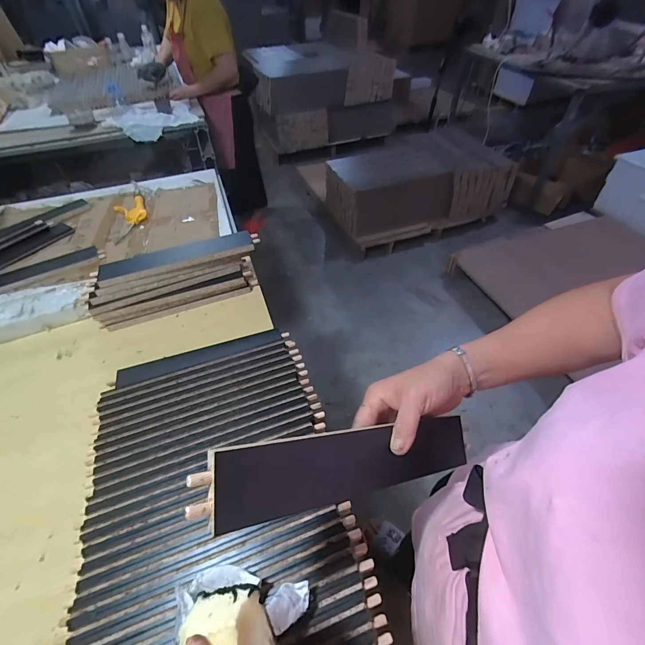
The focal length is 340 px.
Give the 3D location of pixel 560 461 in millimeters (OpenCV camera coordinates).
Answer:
(159, 92, 229)

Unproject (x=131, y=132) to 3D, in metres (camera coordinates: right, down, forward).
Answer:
(-0.800, -0.795, 1.436)

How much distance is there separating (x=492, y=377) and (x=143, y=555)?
16.78 inches

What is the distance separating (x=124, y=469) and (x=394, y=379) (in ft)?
1.190

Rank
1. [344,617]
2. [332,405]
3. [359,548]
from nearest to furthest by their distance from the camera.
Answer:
[344,617] < [359,548] < [332,405]

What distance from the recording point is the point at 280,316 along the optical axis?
1.869 meters

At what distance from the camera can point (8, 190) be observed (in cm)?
182.1

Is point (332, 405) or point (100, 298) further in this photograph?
point (332, 405)

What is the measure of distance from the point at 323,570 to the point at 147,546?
198mm

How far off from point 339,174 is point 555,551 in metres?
2.339

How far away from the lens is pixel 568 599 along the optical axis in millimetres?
189

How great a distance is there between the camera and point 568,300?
37.2cm

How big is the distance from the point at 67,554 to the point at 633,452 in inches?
22.10

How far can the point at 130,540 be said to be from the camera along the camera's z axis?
1.274 feet

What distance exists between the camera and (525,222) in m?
2.492

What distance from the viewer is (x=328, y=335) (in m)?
1.834

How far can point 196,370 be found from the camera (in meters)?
0.543

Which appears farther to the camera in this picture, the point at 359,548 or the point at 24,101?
the point at 24,101

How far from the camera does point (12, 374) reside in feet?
2.021

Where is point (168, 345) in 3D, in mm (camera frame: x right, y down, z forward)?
(-295, 45, 657)

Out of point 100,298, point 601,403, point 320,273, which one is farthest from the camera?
point 320,273

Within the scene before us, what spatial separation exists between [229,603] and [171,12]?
2101 mm
